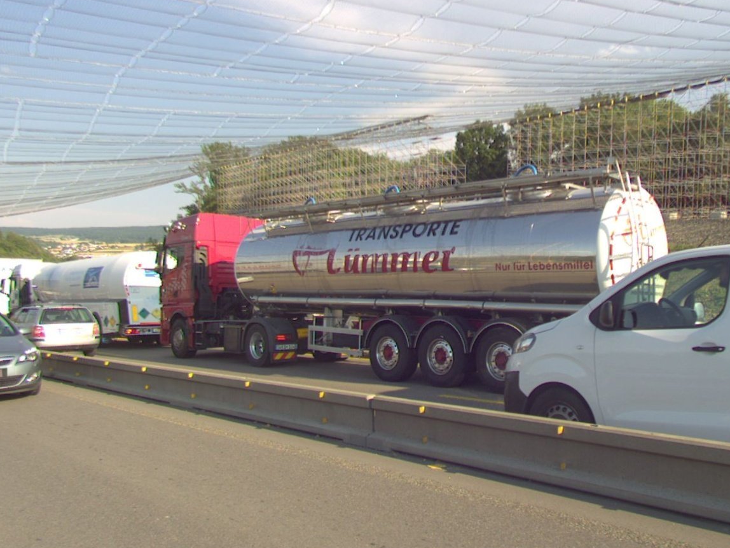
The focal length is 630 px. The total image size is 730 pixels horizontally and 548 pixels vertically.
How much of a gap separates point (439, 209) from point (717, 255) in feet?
24.6

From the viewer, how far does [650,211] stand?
8.71m

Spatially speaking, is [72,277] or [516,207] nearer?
[516,207]

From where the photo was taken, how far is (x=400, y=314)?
12520 mm

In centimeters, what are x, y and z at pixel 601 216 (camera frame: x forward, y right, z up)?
(880, 340, 82)

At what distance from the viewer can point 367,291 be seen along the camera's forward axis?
12.6 m

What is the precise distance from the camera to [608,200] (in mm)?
9063

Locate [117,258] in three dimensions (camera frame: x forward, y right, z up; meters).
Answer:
(23.23, -8.39, 0.48)

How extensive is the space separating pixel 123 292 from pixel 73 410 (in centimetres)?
1298

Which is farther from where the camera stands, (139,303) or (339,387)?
(139,303)

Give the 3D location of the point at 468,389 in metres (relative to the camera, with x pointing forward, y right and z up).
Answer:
(10.33, 1.72, -1.87)

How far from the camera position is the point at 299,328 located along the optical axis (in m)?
15.0

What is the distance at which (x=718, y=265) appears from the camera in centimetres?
471

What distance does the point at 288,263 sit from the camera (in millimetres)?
14250

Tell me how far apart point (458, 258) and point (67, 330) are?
1164 centimetres

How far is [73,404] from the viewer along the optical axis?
10030 mm

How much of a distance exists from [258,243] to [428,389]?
654cm

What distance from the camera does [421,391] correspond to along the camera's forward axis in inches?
402

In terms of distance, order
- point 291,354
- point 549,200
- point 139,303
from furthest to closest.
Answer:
point 139,303, point 291,354, point 549,200

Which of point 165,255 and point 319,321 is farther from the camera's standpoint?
point 165,255

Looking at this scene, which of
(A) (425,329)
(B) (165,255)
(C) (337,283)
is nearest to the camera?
(A) (425,329)

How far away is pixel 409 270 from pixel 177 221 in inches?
366

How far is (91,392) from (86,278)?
13.7 m
